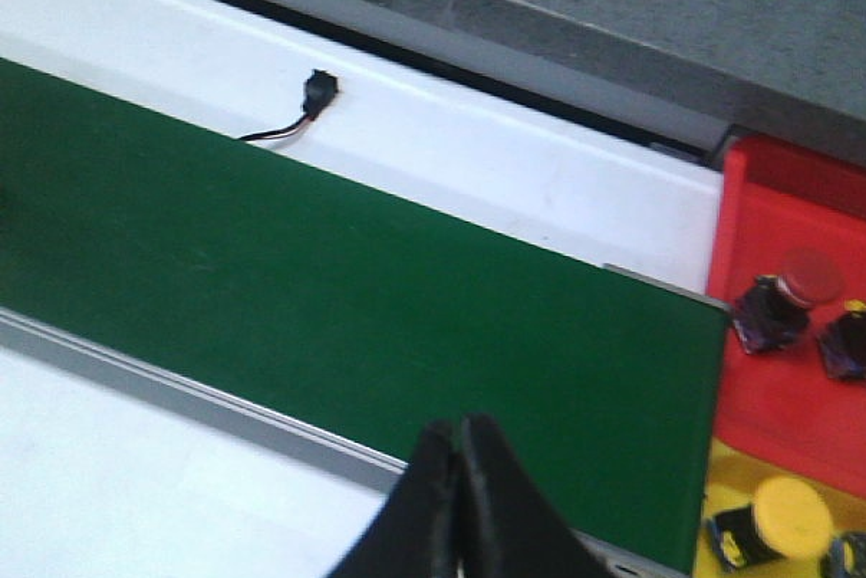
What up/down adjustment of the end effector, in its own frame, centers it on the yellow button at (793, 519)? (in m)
About 0.155 metres down.
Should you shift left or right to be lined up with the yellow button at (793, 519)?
Right, no doubt.
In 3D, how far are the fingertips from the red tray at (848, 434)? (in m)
0.412 metres, roughly.
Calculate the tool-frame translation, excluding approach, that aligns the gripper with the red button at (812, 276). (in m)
It's 0.203 metres right and 0.072 metres down in the gripper's frame.
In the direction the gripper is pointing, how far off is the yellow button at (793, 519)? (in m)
The yellow button at (793, 519): 0.183 metres.
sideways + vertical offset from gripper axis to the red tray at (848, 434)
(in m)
In the tool frame, pointing the fingers straight at the red tray at (848, 434) calls for a shift of 0.239 metres right and 0.175 metres down.
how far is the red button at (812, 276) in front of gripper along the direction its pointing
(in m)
Around 0.293 metres to go.
